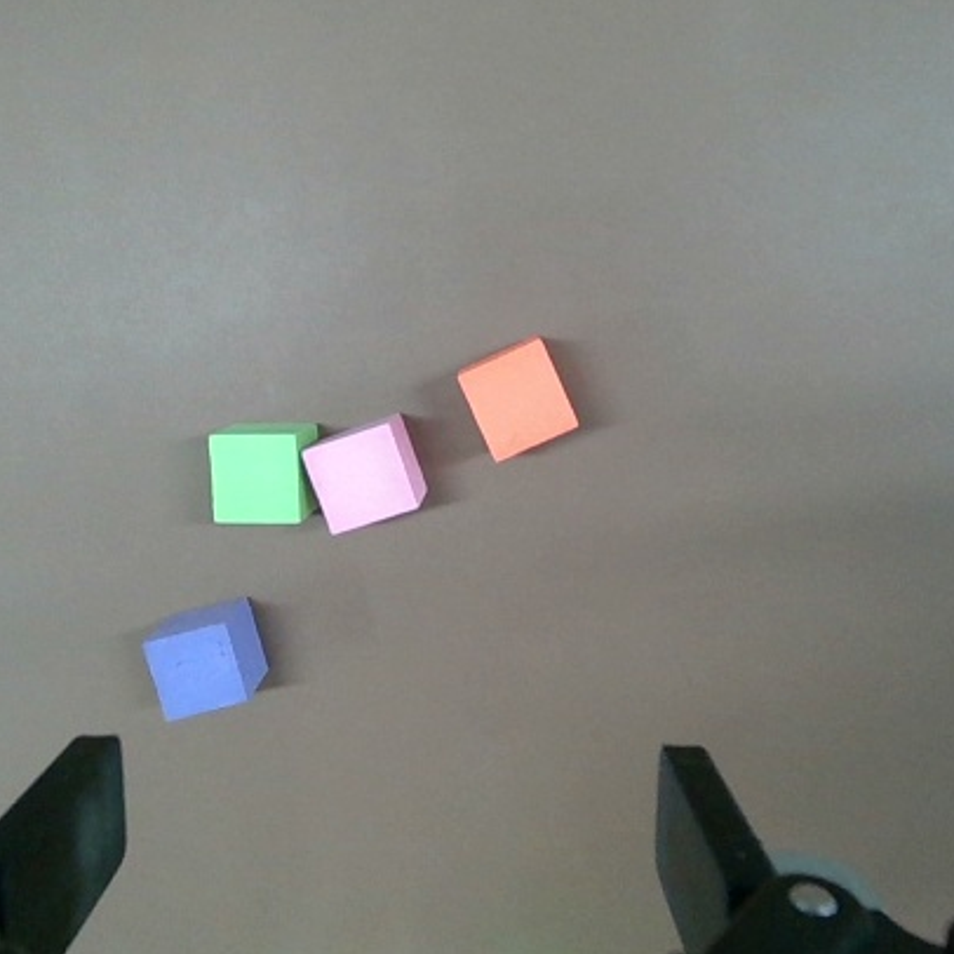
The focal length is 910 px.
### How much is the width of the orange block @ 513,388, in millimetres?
roughly 59 millimetres

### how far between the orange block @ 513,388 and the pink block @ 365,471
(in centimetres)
roughly 11.2 centimetres

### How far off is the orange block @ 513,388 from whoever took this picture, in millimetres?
roughly 591 millimetres

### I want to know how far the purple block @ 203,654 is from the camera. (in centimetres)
roughly 62.7 centimetres

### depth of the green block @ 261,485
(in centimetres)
roughly 61.3 centimetres

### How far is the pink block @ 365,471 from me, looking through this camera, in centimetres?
roughly 60.8 centimetres

